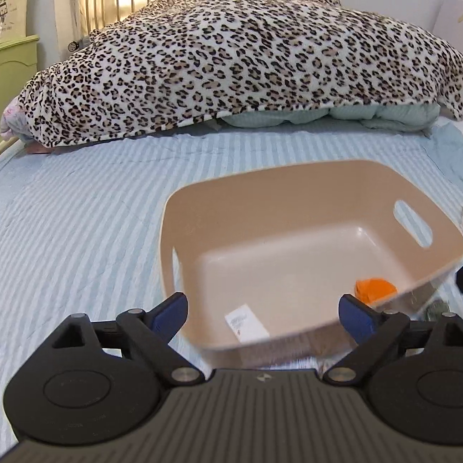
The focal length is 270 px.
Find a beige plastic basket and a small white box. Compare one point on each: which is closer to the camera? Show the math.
Beige plastic basket: at (299, 185), depth ≈ 34.1 cm
Small white box: at (246, 322), depth ≈ 29.1 cm
Comparison: 29.1 < 34.1
Answer: small white box
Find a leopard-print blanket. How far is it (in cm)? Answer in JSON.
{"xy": [246, 68], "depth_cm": 53.2}
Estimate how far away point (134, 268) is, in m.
0.329
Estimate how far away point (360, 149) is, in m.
0.591
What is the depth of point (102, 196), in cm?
44.3
